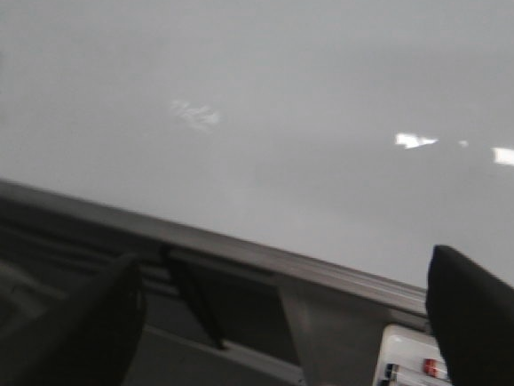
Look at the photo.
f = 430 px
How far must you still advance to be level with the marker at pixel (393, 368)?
Estimated 21.9 centimeters.
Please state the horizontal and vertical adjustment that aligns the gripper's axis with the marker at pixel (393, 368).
Move the gripper 10.3 centimeters right and 25.6 centimeters down.
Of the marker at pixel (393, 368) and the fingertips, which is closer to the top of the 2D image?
The fingertips are closer to the top edge than the marker at pixel (393, 368).
